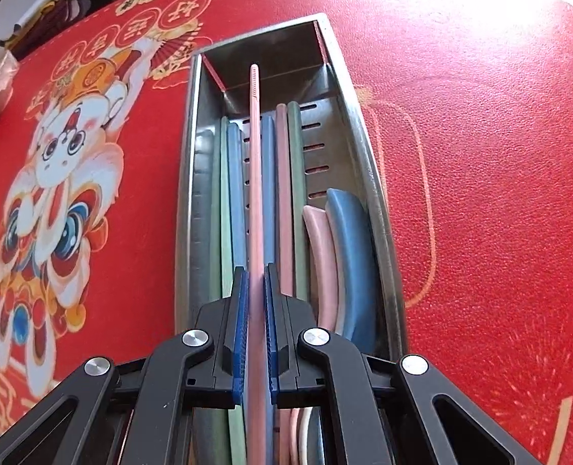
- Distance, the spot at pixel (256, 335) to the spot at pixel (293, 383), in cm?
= 4.5
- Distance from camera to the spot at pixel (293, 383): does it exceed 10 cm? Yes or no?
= No
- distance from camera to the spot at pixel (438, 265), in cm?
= 14.8
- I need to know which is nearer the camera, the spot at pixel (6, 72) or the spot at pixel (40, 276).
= spot at pixel (40, 276)
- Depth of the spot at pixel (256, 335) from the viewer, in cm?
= 11.4
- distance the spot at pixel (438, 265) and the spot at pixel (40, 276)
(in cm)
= 30.3
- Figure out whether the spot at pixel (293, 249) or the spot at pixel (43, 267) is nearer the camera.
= spot at pixel (293, 249)
